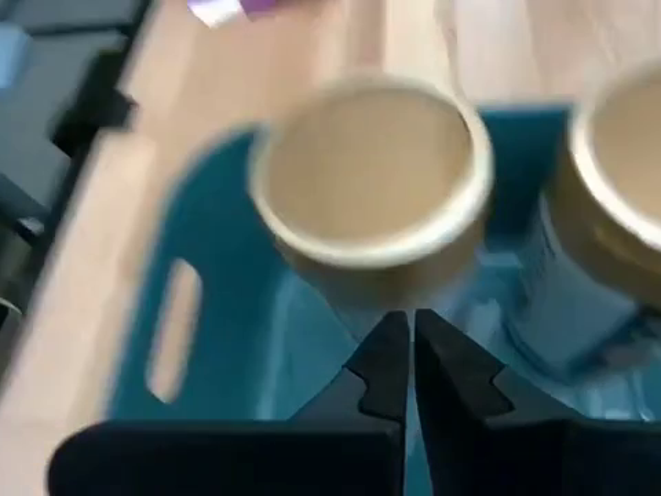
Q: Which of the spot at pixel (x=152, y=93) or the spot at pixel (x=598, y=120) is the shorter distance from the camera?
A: the spot at pixel (x=598, y=120)
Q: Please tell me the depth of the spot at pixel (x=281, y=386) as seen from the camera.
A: 7.9in
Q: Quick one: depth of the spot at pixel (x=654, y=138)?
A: 3.7in
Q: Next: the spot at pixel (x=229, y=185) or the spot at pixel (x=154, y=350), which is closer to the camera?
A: the spot at pixel (x=154, y=350)
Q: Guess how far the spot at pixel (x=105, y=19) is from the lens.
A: 71.6in
